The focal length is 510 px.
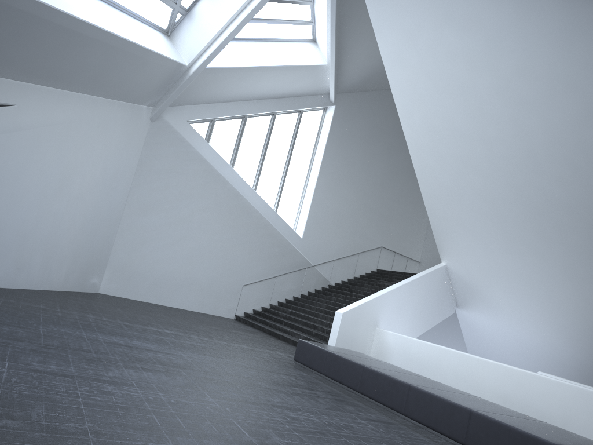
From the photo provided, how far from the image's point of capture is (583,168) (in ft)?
32.3

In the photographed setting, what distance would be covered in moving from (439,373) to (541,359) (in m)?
5.73

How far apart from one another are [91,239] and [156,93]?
15.4ft

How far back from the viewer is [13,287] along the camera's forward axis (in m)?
11.4

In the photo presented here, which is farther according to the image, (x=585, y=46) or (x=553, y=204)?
(x=553, y=204)

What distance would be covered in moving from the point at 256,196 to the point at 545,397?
12334 mm

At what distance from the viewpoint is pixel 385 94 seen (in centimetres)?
2405

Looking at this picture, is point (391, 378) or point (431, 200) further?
point (431, 200)

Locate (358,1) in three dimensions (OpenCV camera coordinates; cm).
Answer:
(188, -673, 1565)

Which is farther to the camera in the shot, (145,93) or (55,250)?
(145,93)

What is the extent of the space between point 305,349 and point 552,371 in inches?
380

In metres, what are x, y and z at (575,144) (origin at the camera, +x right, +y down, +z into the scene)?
(5.25, -1.47, 9.66)

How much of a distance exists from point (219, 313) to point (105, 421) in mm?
14471

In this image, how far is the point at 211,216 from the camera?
1805 cm

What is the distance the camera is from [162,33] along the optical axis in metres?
14.3

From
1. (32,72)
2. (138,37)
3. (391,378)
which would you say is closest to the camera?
(391,378)

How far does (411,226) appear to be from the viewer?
26.1 metres

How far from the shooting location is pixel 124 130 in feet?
48.3

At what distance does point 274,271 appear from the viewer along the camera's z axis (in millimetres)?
20188

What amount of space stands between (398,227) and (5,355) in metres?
21.5

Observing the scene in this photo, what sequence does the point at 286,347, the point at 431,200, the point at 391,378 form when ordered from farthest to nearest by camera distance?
the point at 431,200, the point at 286,347, the point at 391,378

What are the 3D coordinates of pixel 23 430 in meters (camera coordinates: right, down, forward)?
(-1.92, 1.46, 3.61)

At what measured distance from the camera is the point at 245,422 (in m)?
5.30
